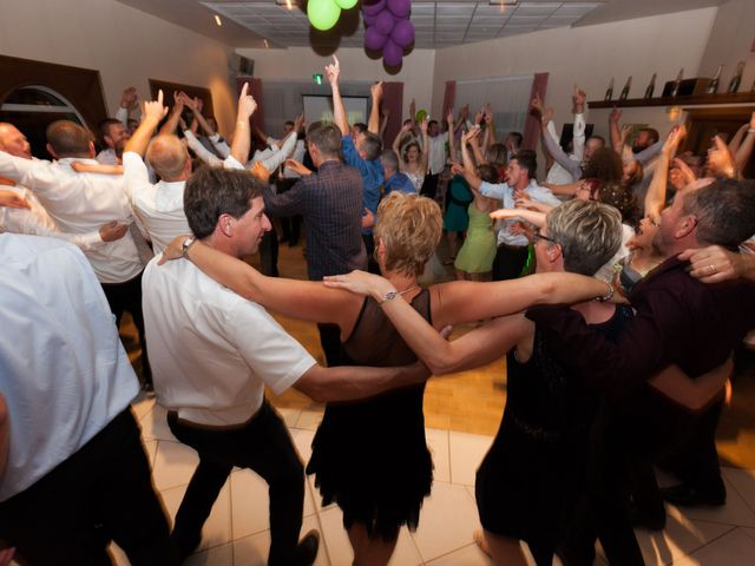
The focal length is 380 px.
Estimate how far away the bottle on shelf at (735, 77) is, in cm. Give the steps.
Edge pixels: (742, 61), (731, 93)
Real size ≈ 32.2 cm
Apparent size = √((742 - 731)² + (93 - 61)²) = 34 px
Distance from the camera = focal length × real size / apparent size = 380 × 32.2 / 34 = 359.9 cm
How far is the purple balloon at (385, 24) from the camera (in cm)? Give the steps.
Edge pixels: (384, 9), (384, 35)
Real size ≈ 31.7 cm
Apparent size = 35 - 9 = 26 px
Distance from the camera = focal length × real size / apparent size = 380 × 31.7 / 26 = 463.3 cm
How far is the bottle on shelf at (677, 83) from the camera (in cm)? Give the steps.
Edge pixels: (681, 68), (671, 98)
Real size ≈ 34.5 cm
Apparent size = √((681 - 671)² + (98 - 68)²) = 32 px
Distance from the camera = focal length × real size / apparent size = 380 × 34.5 / 32 = 409.7 cm
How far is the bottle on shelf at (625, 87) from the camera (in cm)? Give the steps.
Edge pixels: (630, 76), (622, 100)
Real size ≈ 33.1 cm
Apparent size = √((630 - 622)² + (100 - 76)²) = 25 px
Distance from the camera = focal length × real size / apparent size = 380 × 33.1 / 25 = 503.1 cm
